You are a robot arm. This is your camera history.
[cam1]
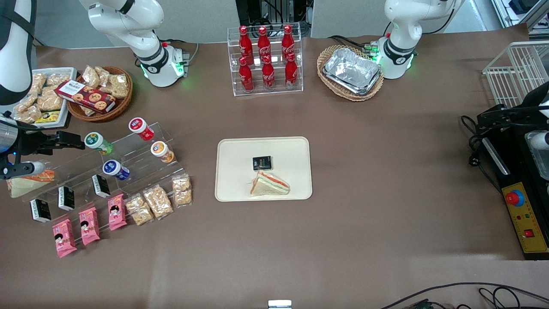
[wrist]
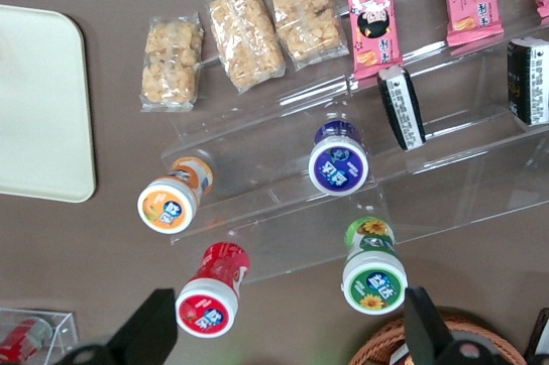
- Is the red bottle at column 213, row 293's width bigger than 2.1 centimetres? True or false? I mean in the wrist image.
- True.
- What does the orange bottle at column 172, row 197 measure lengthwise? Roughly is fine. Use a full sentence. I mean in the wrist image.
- The longest side of the orange bottle at column 172, row 197 is approximately 9 centimetres.
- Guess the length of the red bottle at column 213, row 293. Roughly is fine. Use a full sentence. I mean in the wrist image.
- The actual length of the red bottle at column 213, row 293 is close to 9 centimetres.
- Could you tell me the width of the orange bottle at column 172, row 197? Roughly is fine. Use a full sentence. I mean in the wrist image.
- The breadth of the orange bottle at column 172, row 197 is about 5 centimetres.
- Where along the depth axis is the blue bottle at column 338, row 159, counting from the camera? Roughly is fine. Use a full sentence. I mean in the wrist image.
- Looking through the camera, the blue bottle at column 338, row 159 is about 35 centimetres away.
